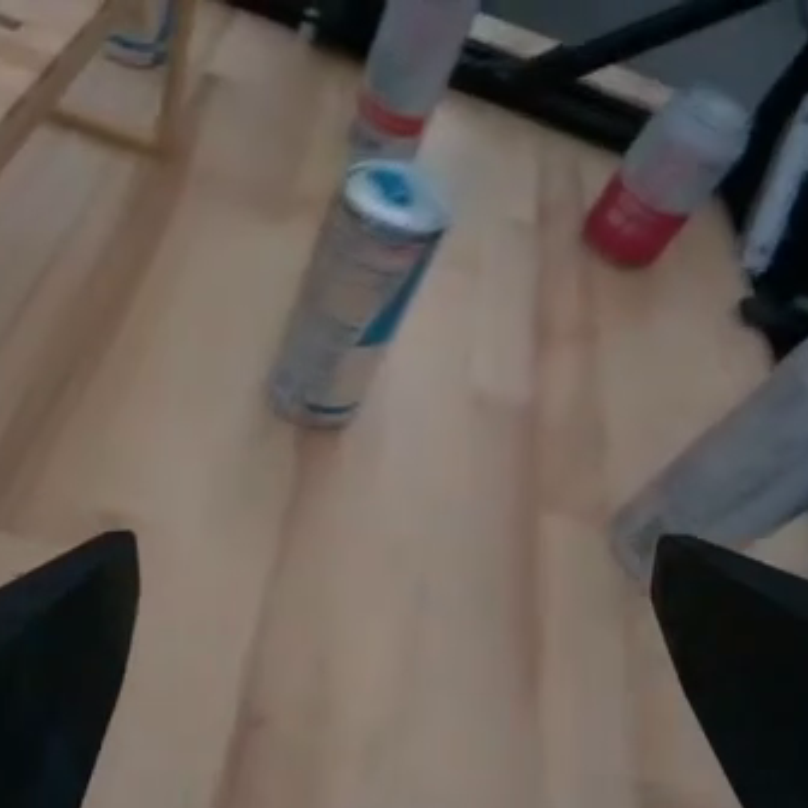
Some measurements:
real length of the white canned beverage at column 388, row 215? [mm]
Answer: 141 millimeters
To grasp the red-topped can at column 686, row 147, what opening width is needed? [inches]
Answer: 2.5 inches
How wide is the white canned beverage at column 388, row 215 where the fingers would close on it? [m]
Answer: 0.047 meters
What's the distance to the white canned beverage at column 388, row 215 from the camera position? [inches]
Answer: 12.6 inches
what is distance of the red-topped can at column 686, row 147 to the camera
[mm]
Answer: 523 millimeters
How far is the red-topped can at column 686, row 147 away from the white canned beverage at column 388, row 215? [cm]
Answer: 31.4 centimeters
